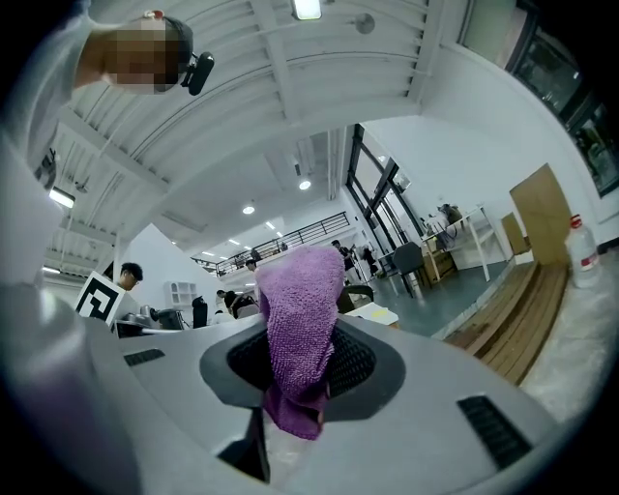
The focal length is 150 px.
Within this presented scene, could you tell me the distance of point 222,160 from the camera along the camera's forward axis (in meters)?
1.415

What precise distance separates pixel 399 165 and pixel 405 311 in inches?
109.78

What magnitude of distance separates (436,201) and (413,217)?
1.232m

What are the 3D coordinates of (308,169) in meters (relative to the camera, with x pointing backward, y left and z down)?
(-5.673, -0.019, -3.029)

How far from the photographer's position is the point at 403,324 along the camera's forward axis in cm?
127.5

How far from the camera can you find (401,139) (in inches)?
84.12

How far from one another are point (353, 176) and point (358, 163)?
2.326 feet

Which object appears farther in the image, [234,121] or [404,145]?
[404,145]

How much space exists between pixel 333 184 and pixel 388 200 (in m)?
2.993

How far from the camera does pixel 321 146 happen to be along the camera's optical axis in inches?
188.11

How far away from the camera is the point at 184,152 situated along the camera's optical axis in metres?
1.270

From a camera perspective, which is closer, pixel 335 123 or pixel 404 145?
pixel 335 123

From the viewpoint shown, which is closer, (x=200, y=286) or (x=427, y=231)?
(x=427, y=231)

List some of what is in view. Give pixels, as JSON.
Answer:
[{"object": "cloth", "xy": [296, 334]}]

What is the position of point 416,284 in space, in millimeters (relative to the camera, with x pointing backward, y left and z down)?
(-2375, -2101, 817)

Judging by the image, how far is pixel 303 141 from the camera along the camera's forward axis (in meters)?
4.401

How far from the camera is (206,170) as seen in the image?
1417 millimetres

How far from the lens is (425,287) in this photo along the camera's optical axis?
77.42 inches
